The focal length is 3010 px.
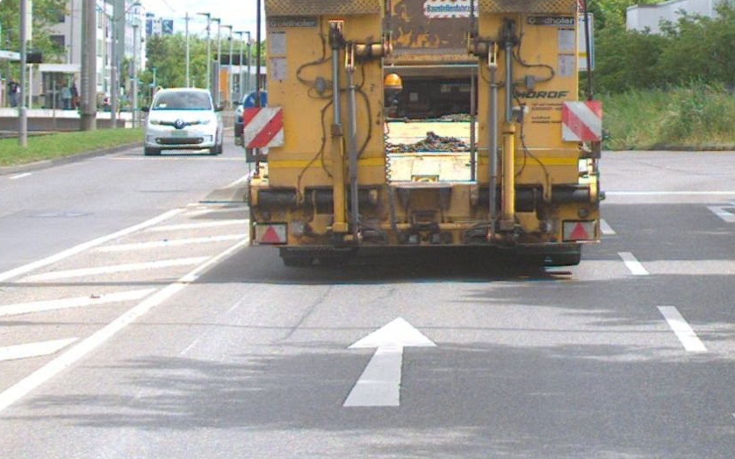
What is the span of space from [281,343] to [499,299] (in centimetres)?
285

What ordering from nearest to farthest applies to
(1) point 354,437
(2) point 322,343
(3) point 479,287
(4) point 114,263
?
1. (1) point 354,437
2. (2) point 322,343
3. (3) point 479,287
4. (4) point 114,263

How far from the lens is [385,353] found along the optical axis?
1570cm

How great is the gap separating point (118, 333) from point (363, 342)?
140cm

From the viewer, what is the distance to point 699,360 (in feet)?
51.2

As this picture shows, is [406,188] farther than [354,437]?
Yes

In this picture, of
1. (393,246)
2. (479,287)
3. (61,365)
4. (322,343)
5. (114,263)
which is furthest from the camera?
(393,246)

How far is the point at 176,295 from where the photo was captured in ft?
64.2

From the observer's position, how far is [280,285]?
2051cm

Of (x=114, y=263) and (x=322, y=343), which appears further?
(x=114, y=263)

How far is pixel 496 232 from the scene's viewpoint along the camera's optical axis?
21164mm

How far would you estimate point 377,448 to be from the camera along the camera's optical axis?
11.9 m

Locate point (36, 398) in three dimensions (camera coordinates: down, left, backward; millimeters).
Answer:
(753, 1482, -13599)

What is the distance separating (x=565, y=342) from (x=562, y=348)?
0.61ft

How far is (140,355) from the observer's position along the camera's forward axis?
15.5m

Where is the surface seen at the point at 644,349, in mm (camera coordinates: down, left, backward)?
(640, -1477, -16074)

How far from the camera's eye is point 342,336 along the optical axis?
16809 millimetres

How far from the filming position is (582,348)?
52.9 feet

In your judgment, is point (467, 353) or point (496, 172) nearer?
point (467, 353)

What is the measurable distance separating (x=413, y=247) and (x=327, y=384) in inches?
401

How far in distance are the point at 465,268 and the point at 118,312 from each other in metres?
4.38

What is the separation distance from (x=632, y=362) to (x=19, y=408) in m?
3.55

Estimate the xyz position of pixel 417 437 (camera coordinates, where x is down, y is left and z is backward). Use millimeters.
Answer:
(835, -201, -12214)
